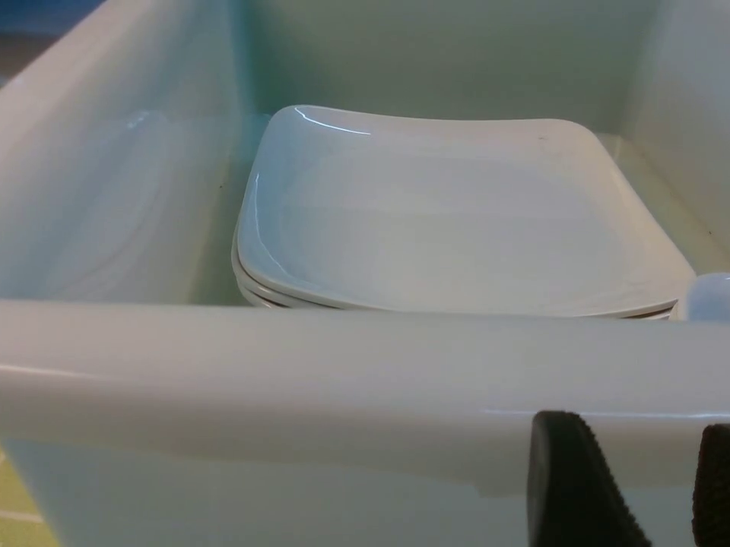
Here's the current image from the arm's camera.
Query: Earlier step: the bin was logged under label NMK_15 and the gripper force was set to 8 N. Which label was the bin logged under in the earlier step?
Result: The bin was logged under label NMK_15.
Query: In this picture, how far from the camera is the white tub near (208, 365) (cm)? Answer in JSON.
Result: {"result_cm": 12.4}
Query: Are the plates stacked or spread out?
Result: stacked in a pile
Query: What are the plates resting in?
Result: They are resting inside a pale, glossy tub with a thick rim.
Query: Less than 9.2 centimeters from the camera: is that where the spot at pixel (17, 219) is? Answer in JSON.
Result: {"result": false}
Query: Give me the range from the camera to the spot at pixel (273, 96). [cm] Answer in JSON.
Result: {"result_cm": 53.0}
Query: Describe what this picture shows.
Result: A stack of white, rounded rectangular plates sits inside a pale, glossy tub, with dark gripper fingertips in the lower right corner.
